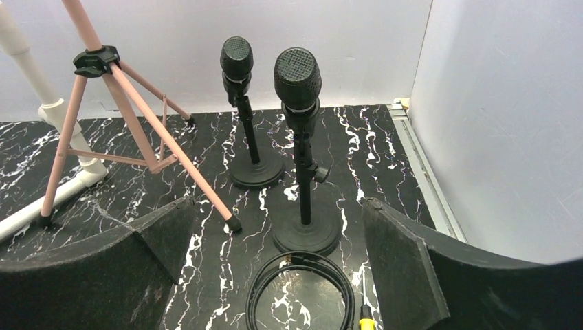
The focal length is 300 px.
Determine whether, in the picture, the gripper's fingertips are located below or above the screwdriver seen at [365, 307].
Above
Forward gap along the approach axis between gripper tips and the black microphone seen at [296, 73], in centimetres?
13.9 centimetres
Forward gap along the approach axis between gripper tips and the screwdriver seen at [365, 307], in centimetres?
2.6 centimetres
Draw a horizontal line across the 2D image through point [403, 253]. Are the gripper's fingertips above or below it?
Above
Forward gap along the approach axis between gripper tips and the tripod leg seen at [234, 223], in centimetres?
16.3 centimetres
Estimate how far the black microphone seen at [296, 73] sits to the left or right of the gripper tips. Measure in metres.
0.014 metres right
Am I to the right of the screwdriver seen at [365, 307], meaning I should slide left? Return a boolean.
False
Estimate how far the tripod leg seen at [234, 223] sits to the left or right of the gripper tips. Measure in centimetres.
8.5 centimetres left
